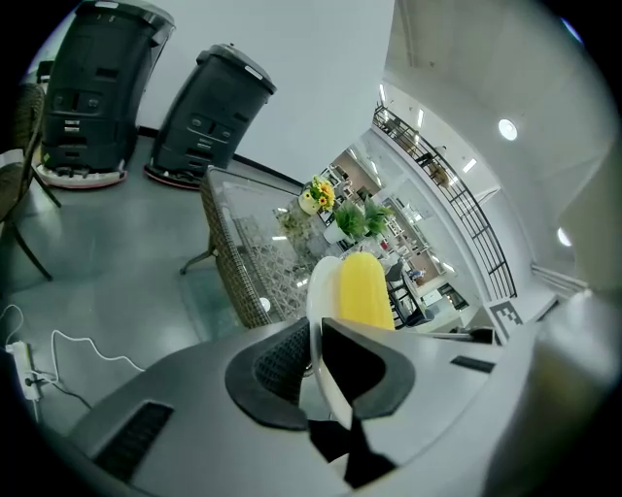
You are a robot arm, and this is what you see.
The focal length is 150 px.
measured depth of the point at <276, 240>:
44.7 cm
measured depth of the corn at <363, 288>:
13.5 cm
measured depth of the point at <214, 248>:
57.3 cm
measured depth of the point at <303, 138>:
212.0 cm
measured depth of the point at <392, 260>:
50.8 cm
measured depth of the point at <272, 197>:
57.5 cm
